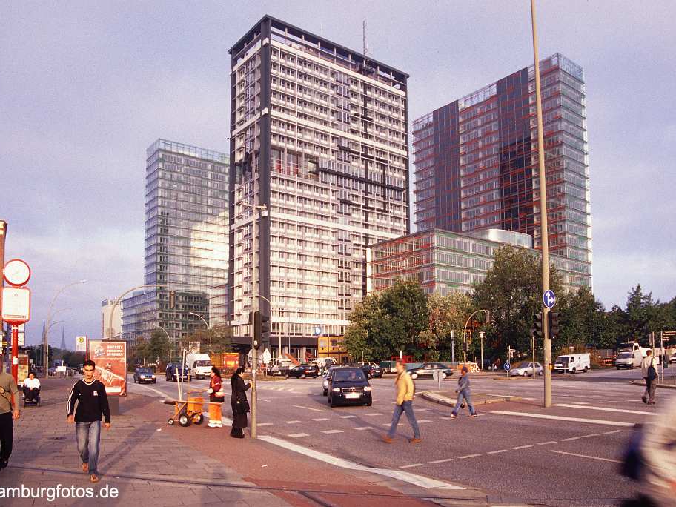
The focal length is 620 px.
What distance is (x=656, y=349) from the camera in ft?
145

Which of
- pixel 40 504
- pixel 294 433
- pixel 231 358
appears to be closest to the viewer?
pixel 40 504

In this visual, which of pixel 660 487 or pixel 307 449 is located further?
pixel 307 449

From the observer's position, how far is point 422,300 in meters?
74.3

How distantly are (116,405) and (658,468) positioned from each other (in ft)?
69.3

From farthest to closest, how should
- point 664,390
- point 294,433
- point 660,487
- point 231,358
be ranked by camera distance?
point 231,358
point 664,390
point 294,433
point 660,487

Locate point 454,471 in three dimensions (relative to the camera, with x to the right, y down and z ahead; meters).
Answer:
(1.98, 3.70, 10.60)

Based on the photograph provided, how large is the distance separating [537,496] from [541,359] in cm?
6970

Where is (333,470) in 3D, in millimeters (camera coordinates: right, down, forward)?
(-69, 3741, 10774)

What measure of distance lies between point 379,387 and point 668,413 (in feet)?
122

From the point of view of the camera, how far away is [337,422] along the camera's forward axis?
19671mm

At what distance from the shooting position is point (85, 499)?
7980 mm

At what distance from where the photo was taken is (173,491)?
27.8 feet

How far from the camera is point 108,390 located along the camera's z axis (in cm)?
2386

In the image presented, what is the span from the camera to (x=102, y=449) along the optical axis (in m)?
13.4

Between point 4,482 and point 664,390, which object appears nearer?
point 4,482

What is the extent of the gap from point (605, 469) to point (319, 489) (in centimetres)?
473

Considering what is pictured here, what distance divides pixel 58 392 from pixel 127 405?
60.3 ft

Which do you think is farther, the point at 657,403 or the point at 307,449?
the point at 657,403

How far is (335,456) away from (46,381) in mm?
69073

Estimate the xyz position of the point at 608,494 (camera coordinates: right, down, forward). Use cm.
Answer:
(364, 324, 837)

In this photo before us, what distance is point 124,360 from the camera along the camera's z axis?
2510 centimetres

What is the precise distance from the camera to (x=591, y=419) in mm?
17058
